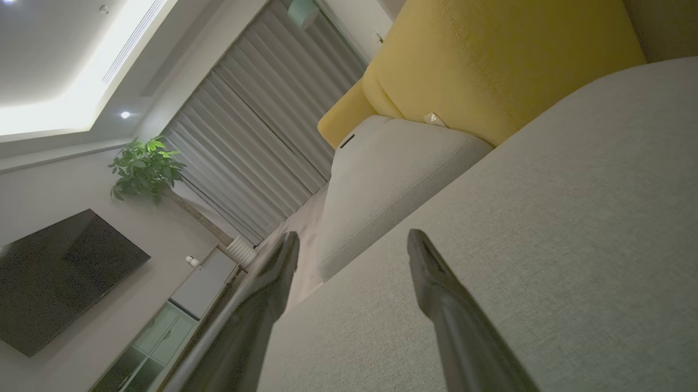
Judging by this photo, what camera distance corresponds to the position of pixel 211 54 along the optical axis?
3339 millimetres

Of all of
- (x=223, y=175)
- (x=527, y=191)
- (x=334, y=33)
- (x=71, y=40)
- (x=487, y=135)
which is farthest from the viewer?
(x=223, y=175)

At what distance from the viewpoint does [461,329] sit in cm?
6.7

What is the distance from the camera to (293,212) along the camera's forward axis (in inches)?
164.62

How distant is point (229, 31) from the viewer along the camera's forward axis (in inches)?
128.04

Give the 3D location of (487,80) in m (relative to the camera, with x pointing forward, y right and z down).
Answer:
(0.523, 0.274, -0.272)

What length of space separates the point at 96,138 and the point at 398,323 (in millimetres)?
4393

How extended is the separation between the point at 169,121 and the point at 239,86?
108.9 centimetres

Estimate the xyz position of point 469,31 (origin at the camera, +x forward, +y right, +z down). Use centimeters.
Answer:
(48.4, 22.1, -34.4)

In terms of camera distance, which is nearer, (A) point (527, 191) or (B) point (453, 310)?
(B) point (453, 310)

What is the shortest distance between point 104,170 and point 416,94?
369.1 cm

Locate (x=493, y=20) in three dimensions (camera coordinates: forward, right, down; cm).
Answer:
(46.8, 25.8, -35.4)

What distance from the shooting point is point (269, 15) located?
3.253 meters

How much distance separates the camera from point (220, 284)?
9.238 feet

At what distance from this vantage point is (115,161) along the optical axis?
2989mm

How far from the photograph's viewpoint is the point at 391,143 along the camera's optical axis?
1037mm

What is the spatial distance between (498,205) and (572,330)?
16.5 cm

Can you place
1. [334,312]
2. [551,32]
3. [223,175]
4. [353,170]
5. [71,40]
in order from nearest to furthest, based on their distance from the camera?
[334,312] → [551,32] → [353,170] → [71,40] → [223,175]

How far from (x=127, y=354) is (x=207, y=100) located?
3.134 meters

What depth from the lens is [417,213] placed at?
18.21 inches

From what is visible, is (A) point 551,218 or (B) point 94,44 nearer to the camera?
(A) point 551,218

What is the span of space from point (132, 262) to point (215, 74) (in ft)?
8.283
